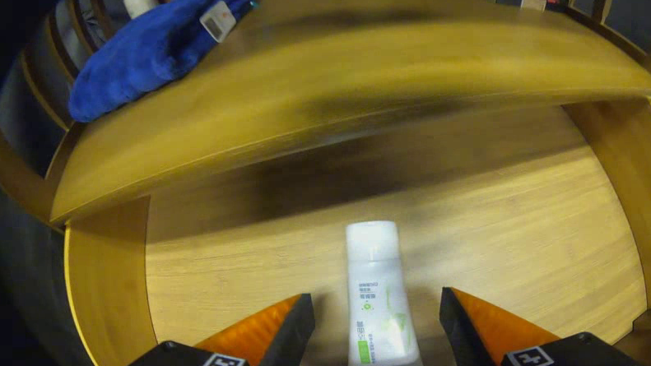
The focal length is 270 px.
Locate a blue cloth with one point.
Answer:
[158,46]

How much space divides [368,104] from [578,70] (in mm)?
160

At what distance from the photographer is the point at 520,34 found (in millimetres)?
138

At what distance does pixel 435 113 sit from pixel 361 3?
18.1 cm

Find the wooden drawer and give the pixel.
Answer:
[541, 214]

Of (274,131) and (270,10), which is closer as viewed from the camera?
(274,131)

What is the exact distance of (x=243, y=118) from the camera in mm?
136

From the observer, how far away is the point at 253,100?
14.2 centimetres

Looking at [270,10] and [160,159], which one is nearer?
[160,159]

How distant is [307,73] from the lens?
145 millimetres

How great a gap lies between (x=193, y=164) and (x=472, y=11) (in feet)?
0.850

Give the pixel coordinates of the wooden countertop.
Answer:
(368, 75)

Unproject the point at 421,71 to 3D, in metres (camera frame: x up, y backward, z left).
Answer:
(0.071, -0.128, -0.049)

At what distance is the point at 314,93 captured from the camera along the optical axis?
0.438 ft

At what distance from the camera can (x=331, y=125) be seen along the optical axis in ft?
0.394

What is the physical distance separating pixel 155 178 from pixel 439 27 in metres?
0.219

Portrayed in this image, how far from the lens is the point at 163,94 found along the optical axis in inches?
7.12

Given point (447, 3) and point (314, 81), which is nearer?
point (314, 81)

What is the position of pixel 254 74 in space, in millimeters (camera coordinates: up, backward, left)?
(80, -158, 49)

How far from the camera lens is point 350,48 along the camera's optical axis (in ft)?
0.499
